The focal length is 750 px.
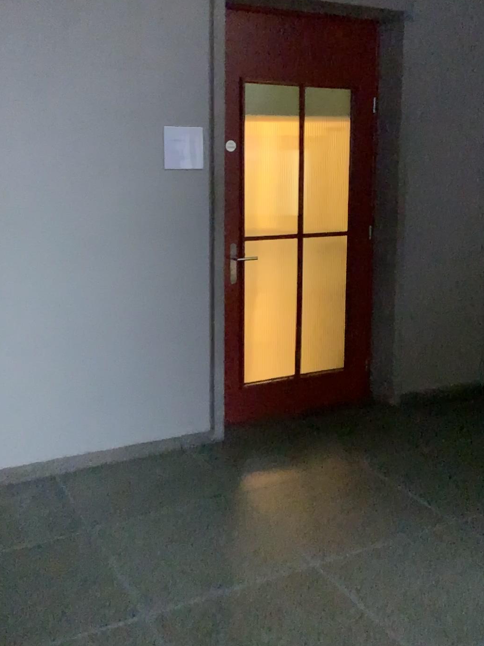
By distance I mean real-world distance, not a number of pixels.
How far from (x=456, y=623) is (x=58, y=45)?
289 centimetres

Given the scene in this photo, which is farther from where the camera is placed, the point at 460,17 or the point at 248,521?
the point at 460,17

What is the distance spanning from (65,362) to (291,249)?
1461mm

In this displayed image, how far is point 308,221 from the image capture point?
4.40 metres

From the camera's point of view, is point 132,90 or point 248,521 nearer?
point 248,521

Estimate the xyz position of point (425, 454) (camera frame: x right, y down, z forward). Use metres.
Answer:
(0.97, 0.69, 4.00)

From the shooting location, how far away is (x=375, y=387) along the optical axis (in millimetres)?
4686

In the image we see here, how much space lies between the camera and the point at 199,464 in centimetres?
390

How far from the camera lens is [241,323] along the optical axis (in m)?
4.34

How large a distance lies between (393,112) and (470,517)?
2328 millimetres

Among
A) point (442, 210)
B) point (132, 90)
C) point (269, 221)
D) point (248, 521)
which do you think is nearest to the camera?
point (248, 521)

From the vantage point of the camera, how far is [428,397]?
4.84m

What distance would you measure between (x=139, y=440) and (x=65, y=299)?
0.86 m

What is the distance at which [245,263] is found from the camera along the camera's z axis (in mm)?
4279

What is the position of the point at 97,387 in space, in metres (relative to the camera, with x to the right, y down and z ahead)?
(-0.73, 0.32, 3.84)

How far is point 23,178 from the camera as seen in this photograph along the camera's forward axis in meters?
3.45

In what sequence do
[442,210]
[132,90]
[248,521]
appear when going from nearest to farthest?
[248,521] → [132,90] → [442,210]

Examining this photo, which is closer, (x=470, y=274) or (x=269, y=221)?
(x=269, y=221)

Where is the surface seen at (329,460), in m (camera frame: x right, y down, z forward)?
(0.46, 0.72, 3.94)

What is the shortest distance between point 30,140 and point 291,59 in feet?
5.19

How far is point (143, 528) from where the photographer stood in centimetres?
324

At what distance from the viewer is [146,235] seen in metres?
3.79

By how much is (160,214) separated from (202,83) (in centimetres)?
70
